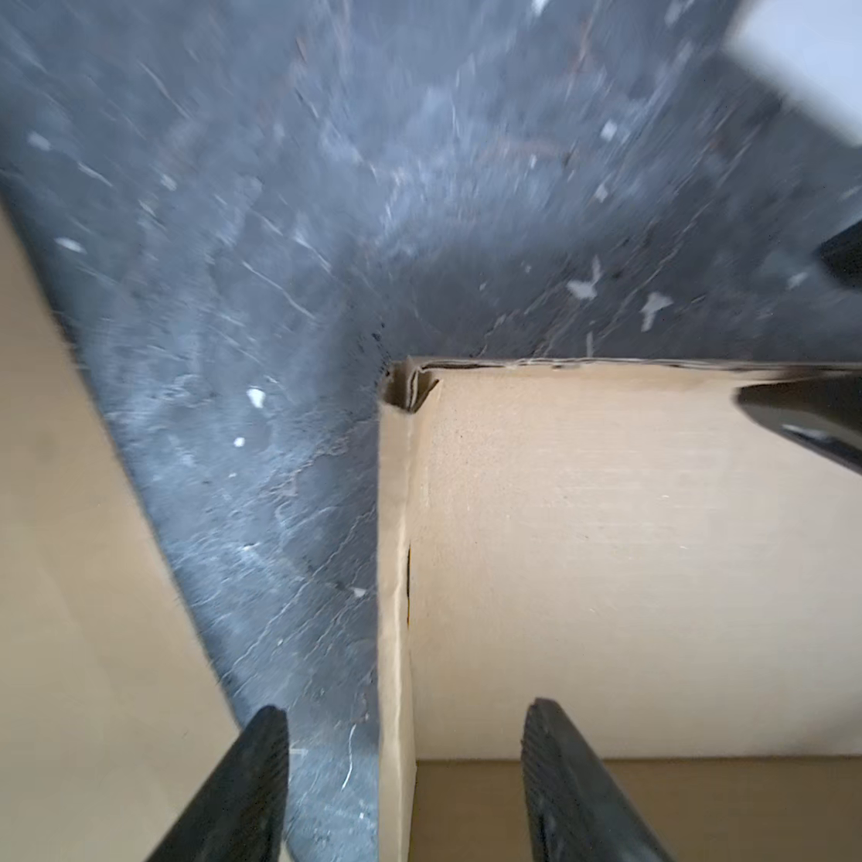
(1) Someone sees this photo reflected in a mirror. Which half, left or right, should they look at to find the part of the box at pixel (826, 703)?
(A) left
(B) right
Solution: A
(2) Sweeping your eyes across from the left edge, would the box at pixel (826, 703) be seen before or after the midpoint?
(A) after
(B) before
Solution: A
